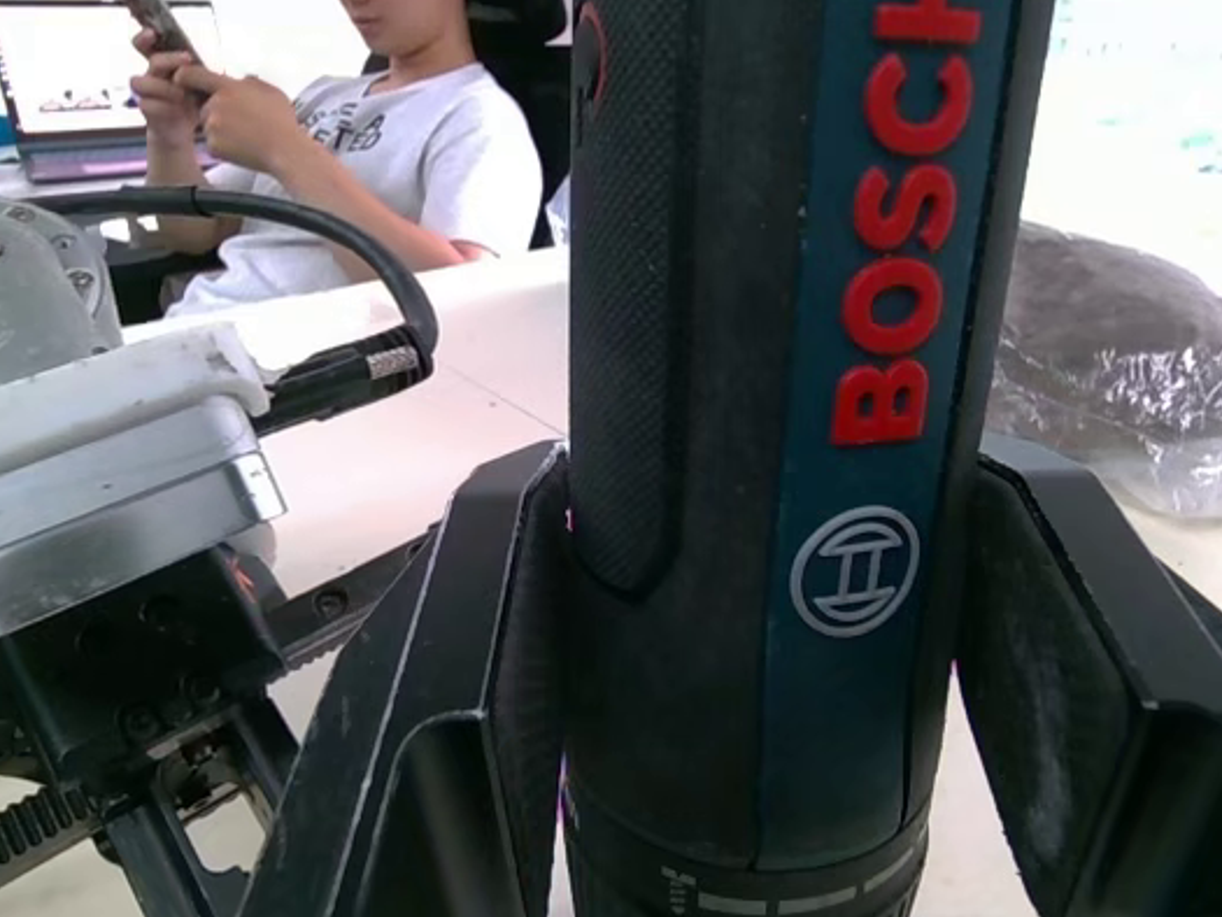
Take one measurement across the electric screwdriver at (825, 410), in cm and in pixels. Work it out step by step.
Physical size ~ 3.3 cm
Opposite edges: (571, 407), (981, 413)
Size in the image = sqrt((981 - 571)**2 + (413 - 407)**2) = 410 px
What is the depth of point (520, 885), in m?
0.068
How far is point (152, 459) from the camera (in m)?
0.123
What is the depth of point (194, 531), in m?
0.126
